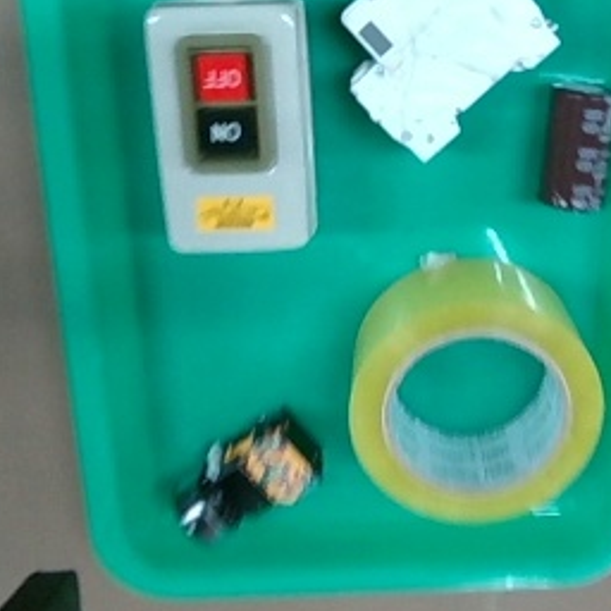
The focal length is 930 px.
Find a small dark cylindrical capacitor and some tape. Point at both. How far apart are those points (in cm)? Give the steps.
Small dark cylindrical capacitor: at (583, 110), depth ≈ 38.3 cm
Tape: at (488, 476), depth ≈ 42.5 cm
Offset in the image plane ≈ 16.6 cm
Depth offset = 42.5 − 38.3 = 4.2 cm
Total distance = √(offset in the image plane² + depth offset²) = √(16.6² + 4.2²) = 17.1 cm
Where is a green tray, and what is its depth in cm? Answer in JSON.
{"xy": [184, 344], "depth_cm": 43.5}
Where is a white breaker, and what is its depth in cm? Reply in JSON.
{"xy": [445, 39], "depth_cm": 36.2}
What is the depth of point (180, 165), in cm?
35.6
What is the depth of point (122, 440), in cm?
42.7
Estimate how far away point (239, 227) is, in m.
0.37
